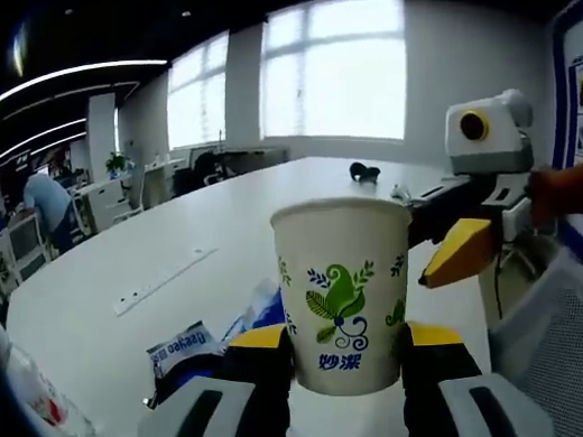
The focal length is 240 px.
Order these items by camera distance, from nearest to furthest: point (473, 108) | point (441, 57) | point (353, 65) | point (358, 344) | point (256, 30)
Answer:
point (358, 344) < point (473, 108) < point (441, 57) < point (353, 65) < point (256, 30)

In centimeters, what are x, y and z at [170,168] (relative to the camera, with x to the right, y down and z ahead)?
(-170.5, -68.2, 295.0)

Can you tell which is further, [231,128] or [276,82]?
[231,128]

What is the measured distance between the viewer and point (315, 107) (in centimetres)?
239.0

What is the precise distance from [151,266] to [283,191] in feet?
2.081

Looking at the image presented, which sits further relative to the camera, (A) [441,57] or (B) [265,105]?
(B) [265,105]

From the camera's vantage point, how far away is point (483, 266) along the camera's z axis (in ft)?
0.322

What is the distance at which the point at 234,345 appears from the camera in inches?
3.51

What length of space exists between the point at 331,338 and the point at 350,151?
96.19 inches

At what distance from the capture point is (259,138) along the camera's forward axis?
2.855 m

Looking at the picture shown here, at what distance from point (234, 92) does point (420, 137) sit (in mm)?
2409

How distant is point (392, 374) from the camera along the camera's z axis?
0.079 metres

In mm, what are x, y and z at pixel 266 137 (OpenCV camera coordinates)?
(-340, -1000, 2824)

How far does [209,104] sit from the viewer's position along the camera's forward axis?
321.0 centimetres

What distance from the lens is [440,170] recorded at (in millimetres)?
1356

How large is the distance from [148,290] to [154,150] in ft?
16.039

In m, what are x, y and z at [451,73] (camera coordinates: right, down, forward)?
(1.381, -1.386, 1.511)

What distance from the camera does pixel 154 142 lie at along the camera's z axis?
163.83 inches

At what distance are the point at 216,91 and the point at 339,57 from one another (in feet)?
6.238

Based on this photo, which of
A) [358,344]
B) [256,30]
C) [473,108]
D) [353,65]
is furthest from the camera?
[256,30]

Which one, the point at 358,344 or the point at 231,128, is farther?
the point at 231,128

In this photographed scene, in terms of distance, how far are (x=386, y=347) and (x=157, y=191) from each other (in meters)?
3.354

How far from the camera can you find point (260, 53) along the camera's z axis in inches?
97.05
